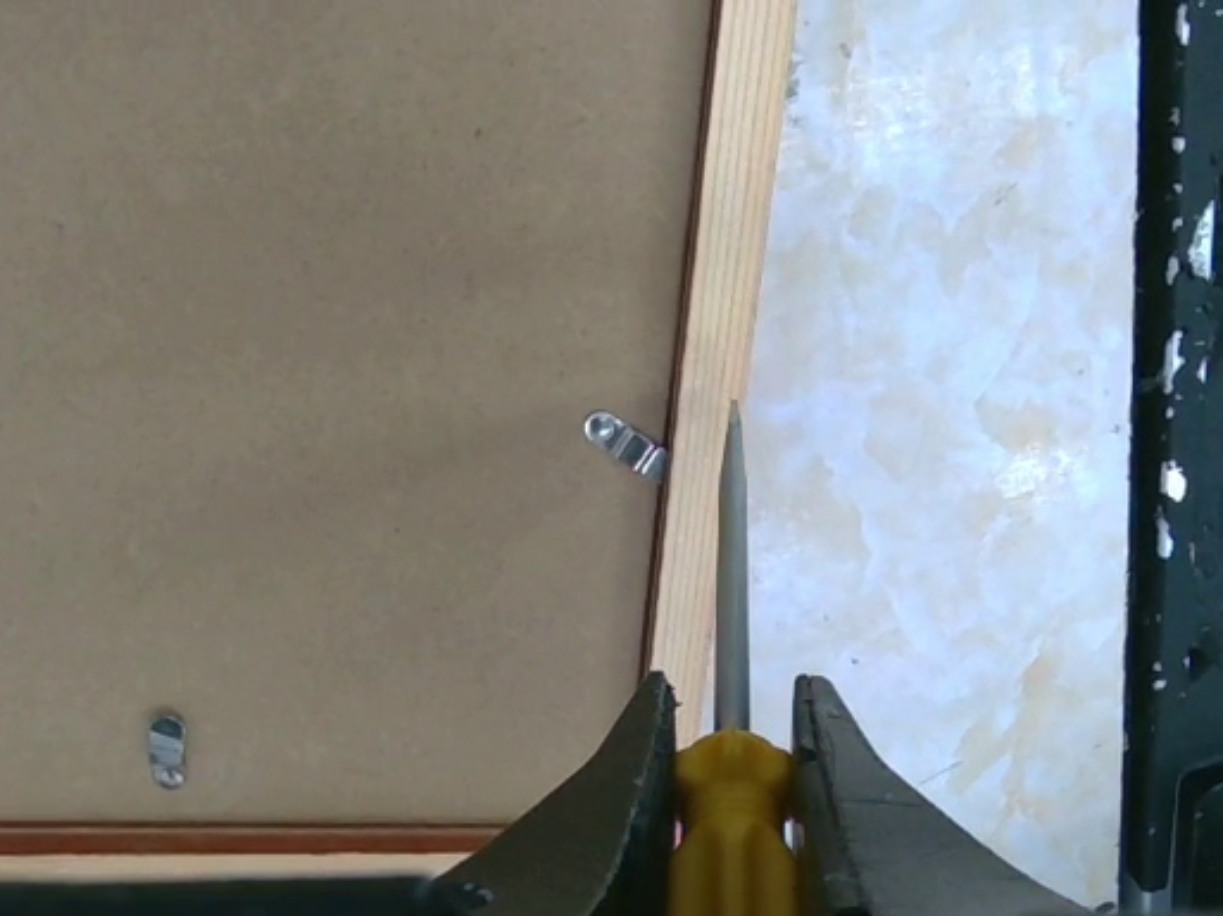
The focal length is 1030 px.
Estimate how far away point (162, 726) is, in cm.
24.4
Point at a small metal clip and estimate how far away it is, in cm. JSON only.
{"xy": [646, 458], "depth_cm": 23.7}
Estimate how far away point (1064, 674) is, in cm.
29.3
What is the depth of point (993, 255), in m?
0.236
